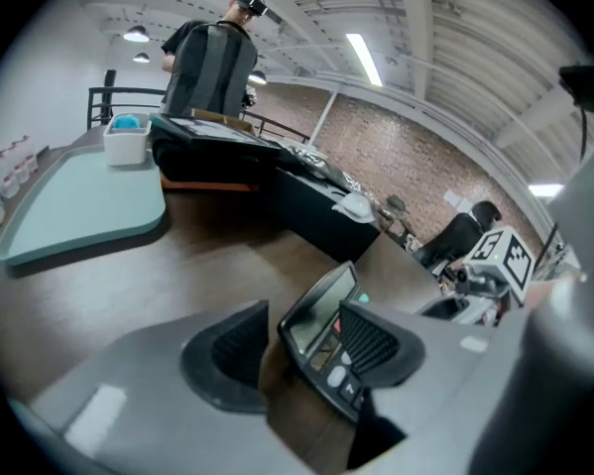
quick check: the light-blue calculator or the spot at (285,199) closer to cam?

not in view

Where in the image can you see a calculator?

(319,313)

